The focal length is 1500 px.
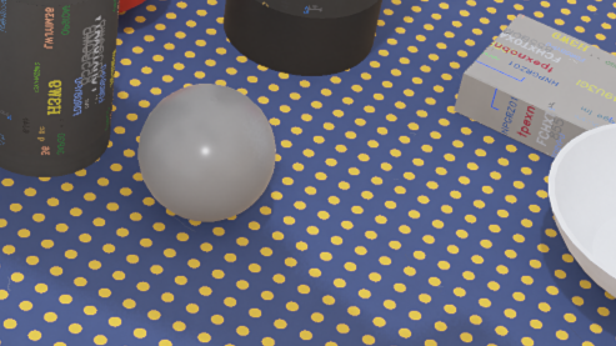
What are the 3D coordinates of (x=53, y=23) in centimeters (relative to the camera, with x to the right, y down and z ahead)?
(-11.7, -6.9, 68.3)

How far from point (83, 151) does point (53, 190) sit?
0.081ft

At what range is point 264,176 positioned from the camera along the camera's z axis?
0.712 meters

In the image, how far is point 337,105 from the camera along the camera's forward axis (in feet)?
2.693

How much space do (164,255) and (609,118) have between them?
25.2 cm

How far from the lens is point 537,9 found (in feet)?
3.011

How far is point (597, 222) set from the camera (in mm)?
769

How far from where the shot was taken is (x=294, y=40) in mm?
820

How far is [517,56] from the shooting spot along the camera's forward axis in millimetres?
830

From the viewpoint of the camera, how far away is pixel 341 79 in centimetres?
83.9

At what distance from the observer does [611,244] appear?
761 mm

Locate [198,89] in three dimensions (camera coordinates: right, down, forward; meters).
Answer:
(-0.052, -0.040, 0.712)

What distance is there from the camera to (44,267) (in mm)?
700

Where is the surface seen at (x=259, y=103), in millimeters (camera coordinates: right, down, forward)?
(-26, -38, 813)
